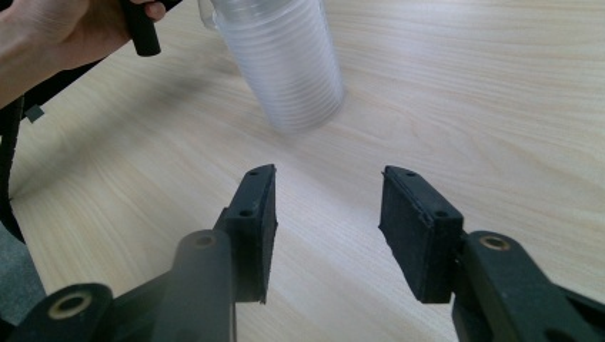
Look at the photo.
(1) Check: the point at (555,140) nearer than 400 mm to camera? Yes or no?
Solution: Yes
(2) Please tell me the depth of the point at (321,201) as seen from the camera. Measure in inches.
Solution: 8.0 in
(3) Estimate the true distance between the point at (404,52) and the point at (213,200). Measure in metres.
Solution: 0.202 m
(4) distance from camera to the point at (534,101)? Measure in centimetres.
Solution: 19.8 cm
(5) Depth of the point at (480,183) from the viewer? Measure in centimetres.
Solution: 17.7 cm
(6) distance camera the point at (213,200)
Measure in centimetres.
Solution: 23.3 cm
